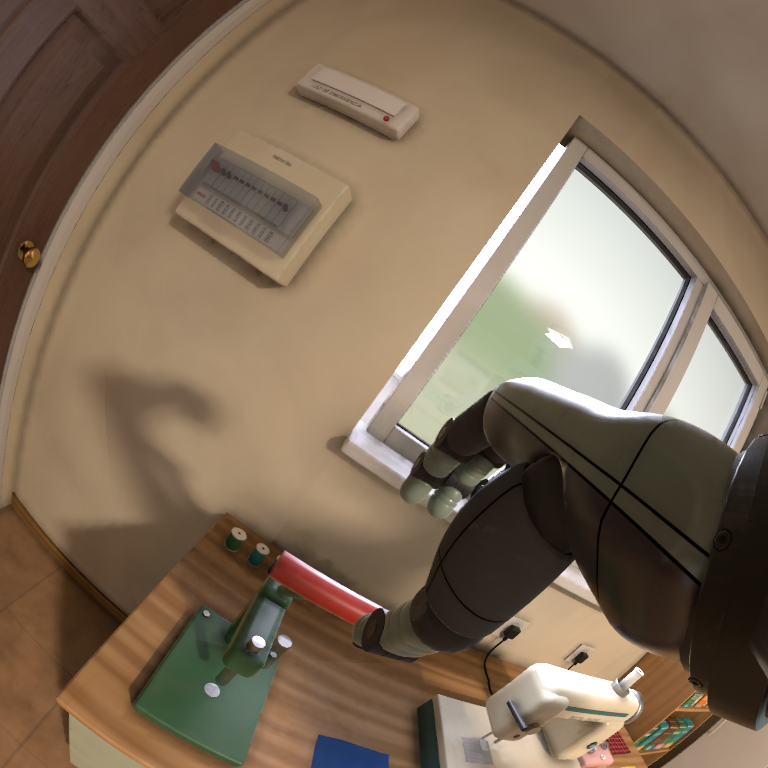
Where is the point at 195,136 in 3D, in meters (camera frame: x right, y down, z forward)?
(-0.491, -0.645, 0.677)

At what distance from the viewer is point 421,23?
63.2 centimetres

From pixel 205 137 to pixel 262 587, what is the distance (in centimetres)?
99.3

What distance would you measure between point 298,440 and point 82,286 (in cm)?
77.1

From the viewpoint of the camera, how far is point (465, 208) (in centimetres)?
69.5

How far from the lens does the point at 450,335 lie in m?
0.808

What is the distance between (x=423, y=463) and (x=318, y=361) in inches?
21.92

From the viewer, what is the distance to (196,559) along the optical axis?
567 mm

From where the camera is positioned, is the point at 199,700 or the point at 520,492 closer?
the point at 520,492

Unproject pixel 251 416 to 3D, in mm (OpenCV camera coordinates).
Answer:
(-293, 72, 746)

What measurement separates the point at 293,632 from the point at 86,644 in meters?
0.892

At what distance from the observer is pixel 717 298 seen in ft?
2.490

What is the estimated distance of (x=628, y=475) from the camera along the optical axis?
0.197ft

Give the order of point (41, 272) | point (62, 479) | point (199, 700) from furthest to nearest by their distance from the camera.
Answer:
point (62, 479) > point (41, 272) > point (199, 700)

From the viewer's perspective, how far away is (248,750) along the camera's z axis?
0.273 meters

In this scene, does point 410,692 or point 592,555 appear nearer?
point 592,555

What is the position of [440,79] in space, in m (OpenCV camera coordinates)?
(0.142, -0.768, 0.657)

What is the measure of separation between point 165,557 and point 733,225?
6.669 ft

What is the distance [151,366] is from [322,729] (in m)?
0.842

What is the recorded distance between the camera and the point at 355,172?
0.690 metres

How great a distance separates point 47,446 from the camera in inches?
30.26

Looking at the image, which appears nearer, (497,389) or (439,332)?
(497,389)

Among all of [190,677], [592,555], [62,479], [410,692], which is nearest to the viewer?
[592,555]
